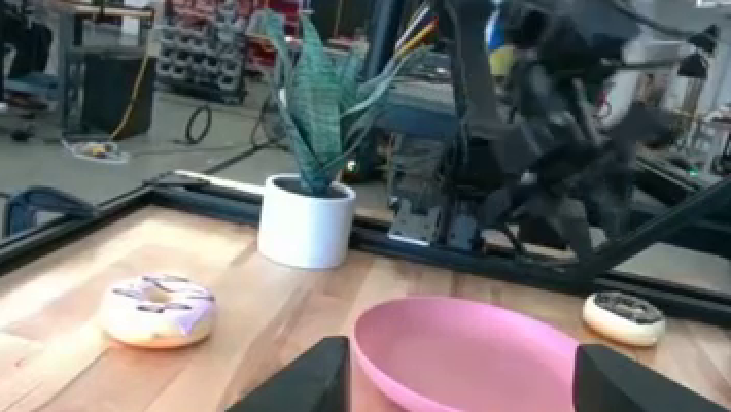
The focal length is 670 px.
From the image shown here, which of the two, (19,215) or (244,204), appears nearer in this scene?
(19,215)

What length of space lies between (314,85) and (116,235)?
0.788 ft

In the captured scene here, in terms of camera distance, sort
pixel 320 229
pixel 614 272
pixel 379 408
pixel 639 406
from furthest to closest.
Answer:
1. pixel 614 272
2. pixel 320 229
3. pixel 379 408
4. pixel 639 406

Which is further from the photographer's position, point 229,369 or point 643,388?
point 229,369

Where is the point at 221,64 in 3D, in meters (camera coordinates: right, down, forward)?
(-0.856, -0.841, 4.148)

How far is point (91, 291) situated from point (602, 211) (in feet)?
1.412

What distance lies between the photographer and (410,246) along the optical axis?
73.2 centimetres

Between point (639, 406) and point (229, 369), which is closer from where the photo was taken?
point (639, 406)

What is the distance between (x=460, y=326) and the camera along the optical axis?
53.2cm

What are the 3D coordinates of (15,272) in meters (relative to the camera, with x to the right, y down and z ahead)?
(-0.281, 0.055, 0.553)

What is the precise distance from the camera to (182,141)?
11.978 feet

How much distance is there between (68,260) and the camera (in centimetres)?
59.0

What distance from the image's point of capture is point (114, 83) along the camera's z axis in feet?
11.168

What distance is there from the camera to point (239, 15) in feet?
13.366

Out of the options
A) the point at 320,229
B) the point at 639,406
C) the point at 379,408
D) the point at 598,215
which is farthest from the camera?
the point at 320,229

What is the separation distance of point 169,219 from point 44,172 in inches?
96.65

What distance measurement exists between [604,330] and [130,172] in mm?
2780

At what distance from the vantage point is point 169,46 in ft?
13.579

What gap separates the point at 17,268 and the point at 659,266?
68.4 cm

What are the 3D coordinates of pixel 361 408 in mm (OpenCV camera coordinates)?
(-2, 130, 419)

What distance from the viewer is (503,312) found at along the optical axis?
53.6cm

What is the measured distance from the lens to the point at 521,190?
2.026 feet

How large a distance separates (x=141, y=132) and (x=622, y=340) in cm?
342.9
